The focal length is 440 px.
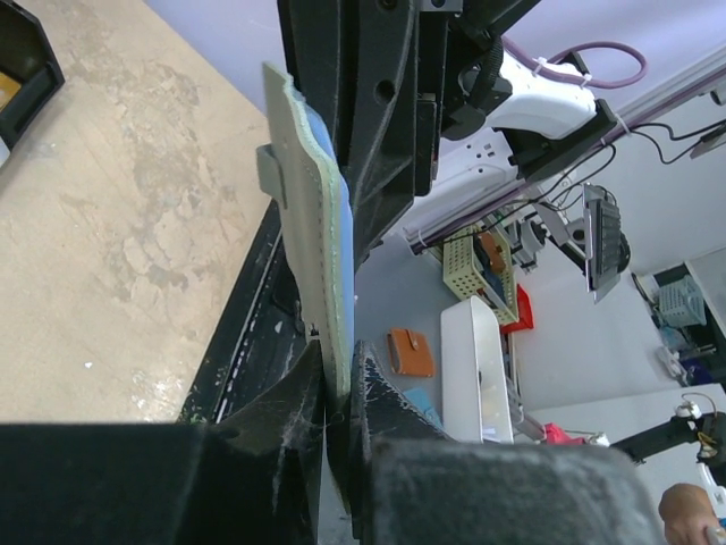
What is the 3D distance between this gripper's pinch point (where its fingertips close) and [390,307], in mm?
655

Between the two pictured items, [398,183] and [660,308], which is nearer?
[398,183]

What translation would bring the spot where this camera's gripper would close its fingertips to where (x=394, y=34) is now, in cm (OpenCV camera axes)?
(1.8, -11.4, 1.3)

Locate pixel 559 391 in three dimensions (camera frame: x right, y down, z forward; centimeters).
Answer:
(122.0, 73.2, 280.2)

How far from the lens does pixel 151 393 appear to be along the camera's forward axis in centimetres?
42.9

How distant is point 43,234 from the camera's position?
413mm

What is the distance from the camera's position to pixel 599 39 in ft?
2.197

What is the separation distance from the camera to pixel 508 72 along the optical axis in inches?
14.04

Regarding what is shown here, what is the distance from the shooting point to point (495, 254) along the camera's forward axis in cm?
115.7

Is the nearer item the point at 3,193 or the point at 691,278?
the point at 3,193

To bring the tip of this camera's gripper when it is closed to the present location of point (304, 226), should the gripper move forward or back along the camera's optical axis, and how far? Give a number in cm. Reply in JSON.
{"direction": "back", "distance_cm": 4.4}

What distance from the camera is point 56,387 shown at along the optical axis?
371 millimetres

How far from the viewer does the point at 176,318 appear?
482 mm

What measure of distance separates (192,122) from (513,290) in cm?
83.3

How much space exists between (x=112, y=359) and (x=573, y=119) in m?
0.514

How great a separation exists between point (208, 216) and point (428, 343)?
466 mm

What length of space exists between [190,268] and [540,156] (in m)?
0.433

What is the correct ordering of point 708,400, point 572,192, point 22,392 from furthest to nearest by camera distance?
point 708,400
point 572,192
point 22,392

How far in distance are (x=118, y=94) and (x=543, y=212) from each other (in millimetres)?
763

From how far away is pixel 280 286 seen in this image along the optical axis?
0.618 meters

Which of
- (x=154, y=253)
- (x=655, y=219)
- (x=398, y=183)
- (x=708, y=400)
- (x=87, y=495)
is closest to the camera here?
(x=87, y=495)

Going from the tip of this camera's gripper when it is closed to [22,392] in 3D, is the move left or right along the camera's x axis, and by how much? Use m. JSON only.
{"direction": "left", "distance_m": 0.271}

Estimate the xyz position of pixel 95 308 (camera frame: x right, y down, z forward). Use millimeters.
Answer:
(-264, 31, 422)

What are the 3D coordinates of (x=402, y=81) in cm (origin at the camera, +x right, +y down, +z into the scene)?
(1.4, -8.1, 18.3)

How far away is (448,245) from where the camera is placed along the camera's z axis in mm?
1055

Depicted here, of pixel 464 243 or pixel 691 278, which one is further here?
pixel 691 278

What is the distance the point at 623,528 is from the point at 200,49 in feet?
2.840
